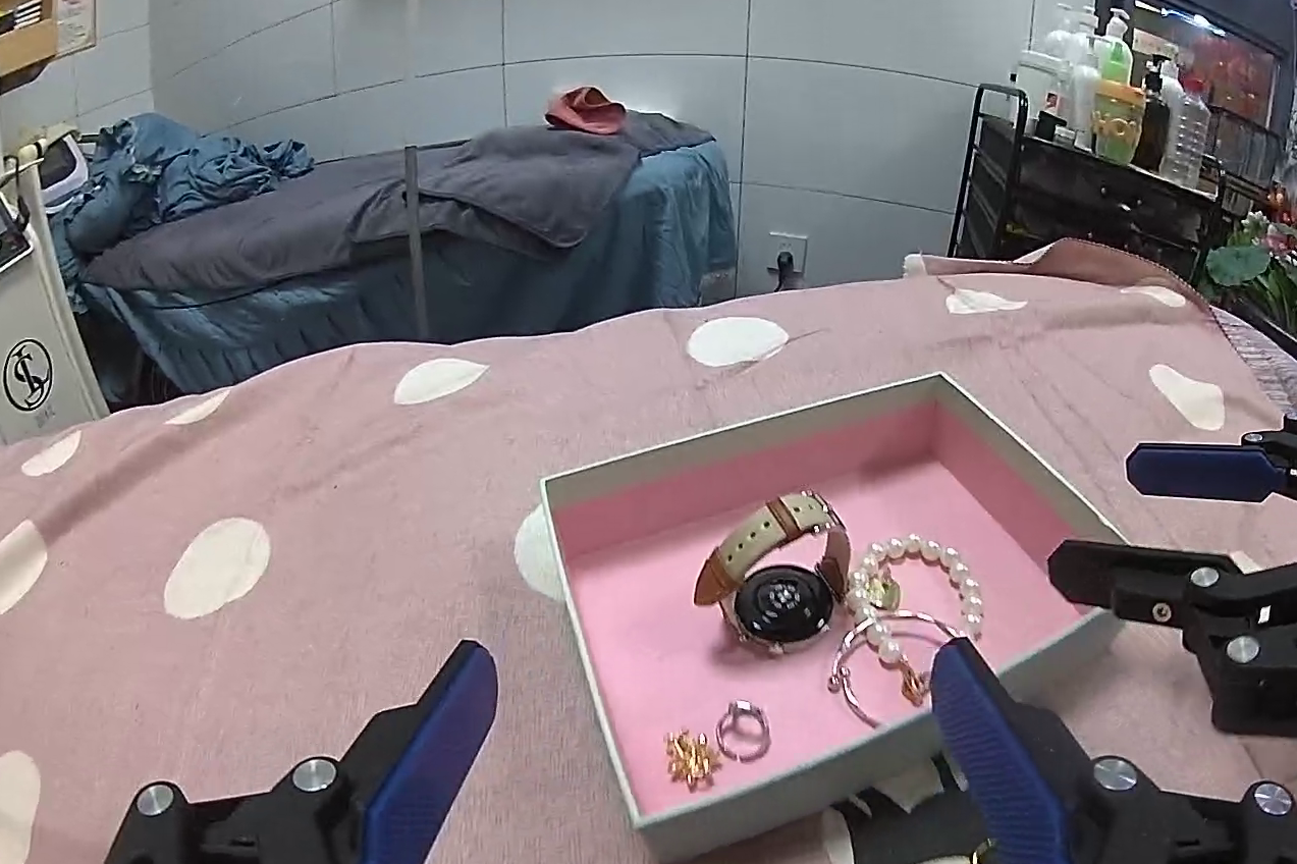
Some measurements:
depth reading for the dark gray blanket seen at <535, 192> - 718 mm
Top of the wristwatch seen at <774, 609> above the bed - 56 mm
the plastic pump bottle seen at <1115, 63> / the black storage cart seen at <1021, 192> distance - 330 mm
